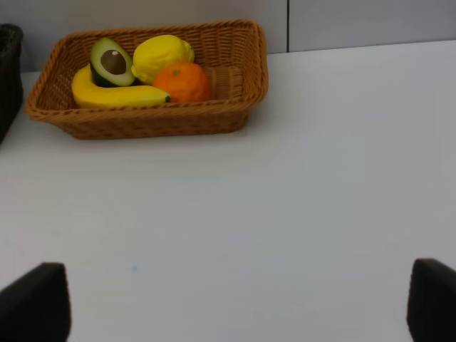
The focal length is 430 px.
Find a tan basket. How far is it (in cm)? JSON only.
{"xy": [143, 121], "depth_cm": 52.7}
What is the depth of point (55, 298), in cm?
11.1
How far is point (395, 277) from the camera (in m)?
0.402
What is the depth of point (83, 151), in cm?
57.0
